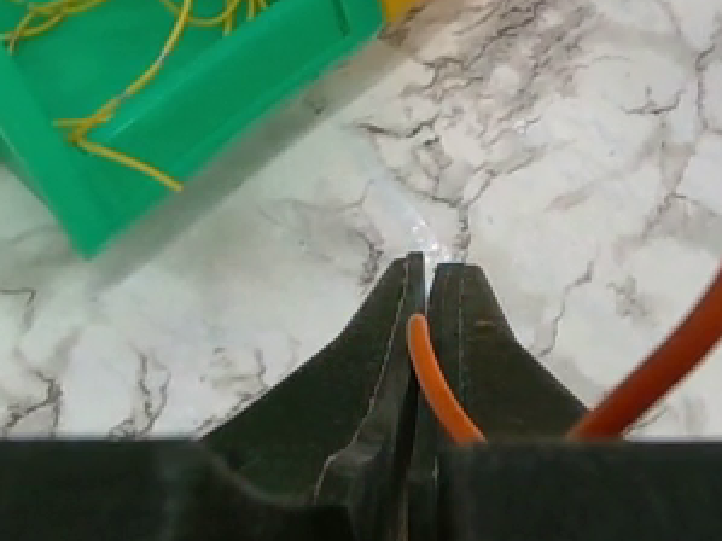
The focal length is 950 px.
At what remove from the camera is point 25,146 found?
23.4 cm

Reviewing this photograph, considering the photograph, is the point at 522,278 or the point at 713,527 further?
the point at 522,278

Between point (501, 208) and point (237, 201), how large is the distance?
0.09 meters

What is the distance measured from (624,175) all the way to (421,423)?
28.0 centimetres

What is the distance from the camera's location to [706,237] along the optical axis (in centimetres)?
35.0

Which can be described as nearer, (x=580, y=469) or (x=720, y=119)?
(x=580, y=469)

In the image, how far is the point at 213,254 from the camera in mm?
295

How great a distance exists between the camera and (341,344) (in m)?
0.11

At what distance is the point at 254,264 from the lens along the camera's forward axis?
297 millimetres

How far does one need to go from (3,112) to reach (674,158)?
0.25 m

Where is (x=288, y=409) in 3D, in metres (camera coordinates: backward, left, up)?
(-0.090, 0.006, -0.013)

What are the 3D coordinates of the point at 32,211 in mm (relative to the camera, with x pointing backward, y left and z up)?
(-285, 94, 18)

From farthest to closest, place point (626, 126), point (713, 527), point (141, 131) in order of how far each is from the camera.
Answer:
1. point (626, 126)
2. point (141, 131)
3. point (713, 527)

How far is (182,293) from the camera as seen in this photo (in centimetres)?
28.7

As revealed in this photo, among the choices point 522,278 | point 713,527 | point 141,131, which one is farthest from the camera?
point 522,278

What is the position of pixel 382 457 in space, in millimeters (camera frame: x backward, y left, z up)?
(-78, -2, -15)

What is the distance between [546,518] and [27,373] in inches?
9.98

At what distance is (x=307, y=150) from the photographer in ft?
1.04

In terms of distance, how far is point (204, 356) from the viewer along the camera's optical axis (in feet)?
0.93

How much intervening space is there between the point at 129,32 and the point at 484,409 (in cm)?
25.4

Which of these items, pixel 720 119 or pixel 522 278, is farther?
pixel 720 119

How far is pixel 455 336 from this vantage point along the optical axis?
10.9 centimetres
